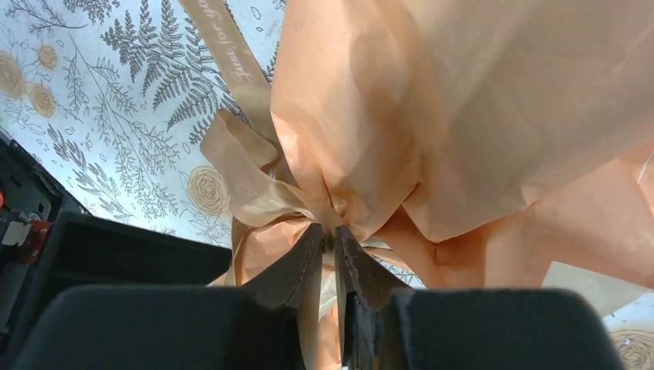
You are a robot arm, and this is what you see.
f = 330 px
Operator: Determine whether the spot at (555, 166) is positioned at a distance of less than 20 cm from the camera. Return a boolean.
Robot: True
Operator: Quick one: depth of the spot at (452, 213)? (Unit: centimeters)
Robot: 11.8 cm.
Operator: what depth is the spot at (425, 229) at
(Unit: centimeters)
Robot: 14.4 cm.
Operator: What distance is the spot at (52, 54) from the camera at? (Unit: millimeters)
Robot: 263 mm.
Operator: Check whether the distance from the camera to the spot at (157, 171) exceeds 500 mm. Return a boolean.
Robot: False
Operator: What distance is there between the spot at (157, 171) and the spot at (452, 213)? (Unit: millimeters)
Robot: 234 mm.
